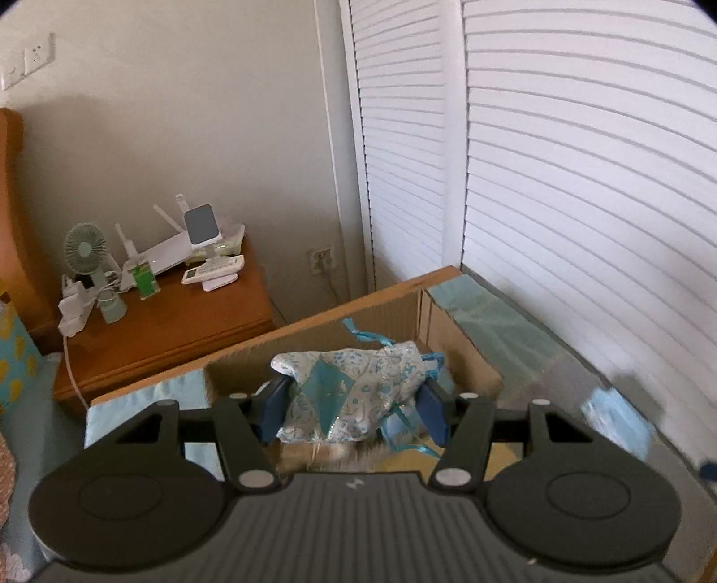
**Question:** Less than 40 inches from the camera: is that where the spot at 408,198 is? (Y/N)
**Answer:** Y

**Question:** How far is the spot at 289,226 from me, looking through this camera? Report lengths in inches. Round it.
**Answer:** 35 inches

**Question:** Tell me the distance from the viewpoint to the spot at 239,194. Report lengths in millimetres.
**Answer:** 789 millimetres

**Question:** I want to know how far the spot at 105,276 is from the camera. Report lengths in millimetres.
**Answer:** 541 millimetres

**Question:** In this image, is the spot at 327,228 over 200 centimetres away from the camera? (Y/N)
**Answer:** N

